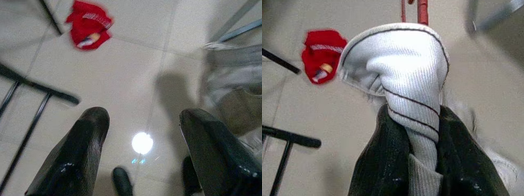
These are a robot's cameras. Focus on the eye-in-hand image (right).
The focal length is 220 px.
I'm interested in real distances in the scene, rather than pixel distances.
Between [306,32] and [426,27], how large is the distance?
0.992 m

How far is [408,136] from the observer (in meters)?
0.066

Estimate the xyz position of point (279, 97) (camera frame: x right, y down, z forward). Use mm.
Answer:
(-477, -2, 914)

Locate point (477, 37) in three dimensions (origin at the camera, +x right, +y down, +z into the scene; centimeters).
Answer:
(29.8, -21.3, 73.3)

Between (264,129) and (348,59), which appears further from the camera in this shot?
(264,129)

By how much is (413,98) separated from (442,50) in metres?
0.020

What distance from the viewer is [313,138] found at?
2.715 ft

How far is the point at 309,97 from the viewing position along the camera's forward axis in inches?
34.35

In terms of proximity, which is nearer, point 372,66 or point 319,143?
point 372,66

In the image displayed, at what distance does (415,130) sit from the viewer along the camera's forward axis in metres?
0.064

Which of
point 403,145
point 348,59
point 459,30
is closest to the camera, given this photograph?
point 403,145

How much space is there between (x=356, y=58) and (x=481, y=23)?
77.1cm

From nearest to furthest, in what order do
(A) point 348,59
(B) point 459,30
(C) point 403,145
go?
(C) point 403,145, (A) point 348,59, (B) point 459,30

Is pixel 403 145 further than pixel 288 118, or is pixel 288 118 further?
pixel 288 118

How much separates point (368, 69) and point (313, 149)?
820 mm

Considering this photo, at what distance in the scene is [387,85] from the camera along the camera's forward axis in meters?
0.068

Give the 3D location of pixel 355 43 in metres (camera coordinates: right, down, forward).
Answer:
(-0.014, -0.021, 0.080)

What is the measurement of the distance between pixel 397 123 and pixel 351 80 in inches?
1.48

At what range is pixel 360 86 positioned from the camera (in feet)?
0.311

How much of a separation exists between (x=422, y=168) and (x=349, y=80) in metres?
0.054

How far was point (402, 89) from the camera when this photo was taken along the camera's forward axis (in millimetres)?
64

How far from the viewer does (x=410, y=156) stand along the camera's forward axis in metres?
0.063

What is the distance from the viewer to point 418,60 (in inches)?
2.56
